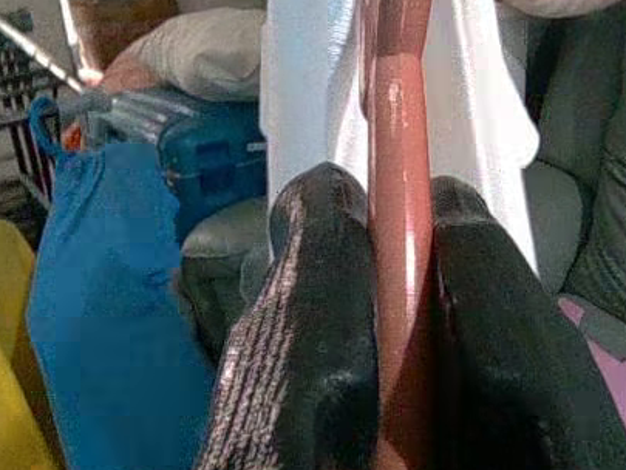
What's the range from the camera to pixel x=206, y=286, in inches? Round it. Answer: 39 inches.
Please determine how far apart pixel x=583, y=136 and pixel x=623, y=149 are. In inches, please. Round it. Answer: 4 inches.
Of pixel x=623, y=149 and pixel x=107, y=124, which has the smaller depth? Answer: Pixel x=623, y=149.
